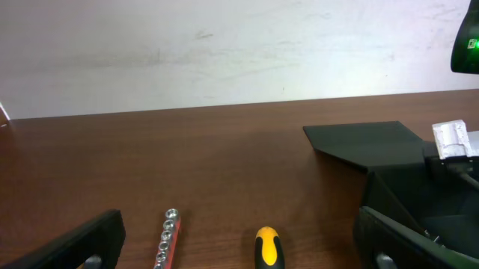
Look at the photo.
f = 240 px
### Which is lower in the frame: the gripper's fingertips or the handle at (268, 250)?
The handle at (268, 250).

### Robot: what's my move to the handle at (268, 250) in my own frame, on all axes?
Right by 2.8 centimeters; down by 13.0 centimeters; forward by 9.0 centimeters.

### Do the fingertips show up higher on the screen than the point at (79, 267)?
Yes.

